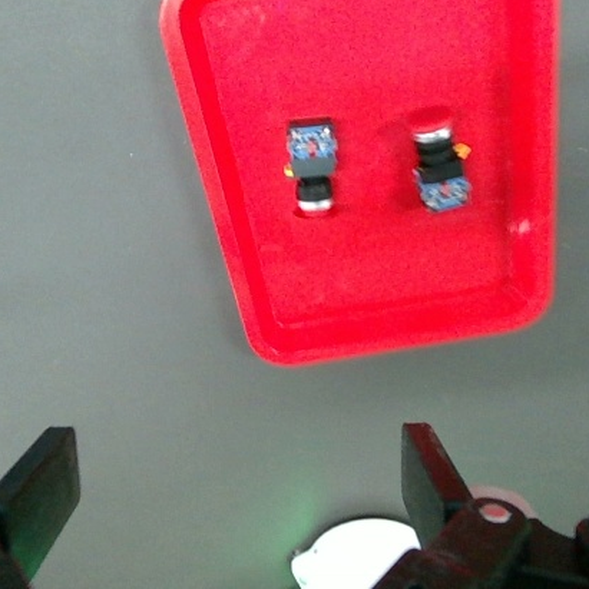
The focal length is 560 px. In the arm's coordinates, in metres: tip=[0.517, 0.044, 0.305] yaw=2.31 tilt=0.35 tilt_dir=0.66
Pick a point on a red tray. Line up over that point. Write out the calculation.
Red tray: at (373, 26)
Where the gripper would land: (272, 164)
Gap right in the picture: about 0.075 m
Gap up in the picture: about 0.102 m
Picture right, in the arm's axes = (cos(yaw), sin(yaw)) = (cos(2.31), sin(2.31)) = (-0.674, 0.739)
Picture up, in the arm's axes = (-sin(yaw), cos(yaw)) = (-0.739, -0.674)
Move = gap right * picture right + gap up * picture up = 0.075 * (-0.674, 0.739) + 0.102 * (-0.739, -0.674) = (-0.126, -0.013) m
Goal = tip + move = (0.517, 0.044) + (-0.126, -0.013) = (0.391, 0.031) m
Length of the move = sqrt((-0.126)^2 + (-0.013)^2) = 0.127 m
Lined up before the move (within 0.02 m)? 0.127 >= 0.02, so no
